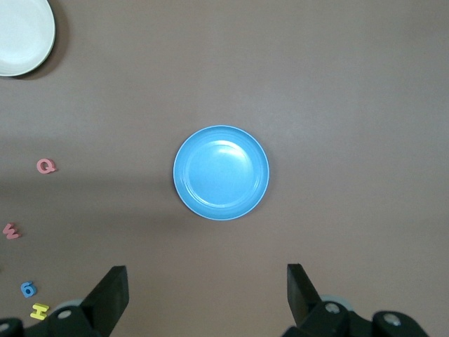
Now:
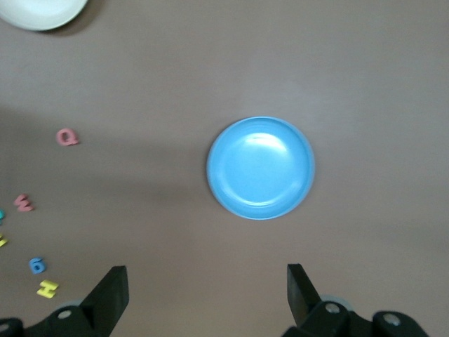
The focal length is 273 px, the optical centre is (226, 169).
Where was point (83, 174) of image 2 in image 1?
[64, 197]
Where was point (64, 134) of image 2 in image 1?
[43, 163]
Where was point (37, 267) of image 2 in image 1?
[28, 291]
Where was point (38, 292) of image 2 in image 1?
[31, 315]
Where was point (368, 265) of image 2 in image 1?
[338, 252]
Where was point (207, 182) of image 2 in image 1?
[176, 191]
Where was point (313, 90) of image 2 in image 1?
[259, 97]
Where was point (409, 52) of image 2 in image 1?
[339, 53]
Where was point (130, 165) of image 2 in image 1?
[104, 184]
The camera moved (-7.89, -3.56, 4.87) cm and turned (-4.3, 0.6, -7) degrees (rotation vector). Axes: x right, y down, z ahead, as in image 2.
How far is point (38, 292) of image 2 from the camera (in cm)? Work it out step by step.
Same point in image 1: (31, 315)
Lens distortion: small
Without the rotation = (31, 315) rotated by (4.3, -0.6, 7) degrees = (18, 267)
Shift in y = 267 - 292 = -25 px
Pixels from centre = 267 - 169 = 98 px
Depth = (focal length · move down - pixels from centre · move ahead) / shift = (273 · (-3.56) - 98 · 4.87) / (-25) = (-971.88 - 477.26) / (-25) = -1449.14 / (-25) = 58.0 cm
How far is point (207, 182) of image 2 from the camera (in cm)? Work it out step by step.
Same point in image 1: (176, 191)
Lens distortion: small
Without the rotation = (176, 191) rotated by (4.3, -0.6, 7) degrees = (172, 164)
Shift in x = 172 - 207 = -35 px
Pixels from centre = 172 - 226 = -54 px
Depth = (focal length · move right - pixels from centre · move ahead) / shift = (273 · (-7.89) - (-54) · 4.87) / (-35) = (-2153.97 - (-262.98)) / (-35) = -1890.99 / (-35) = 54.0 cm
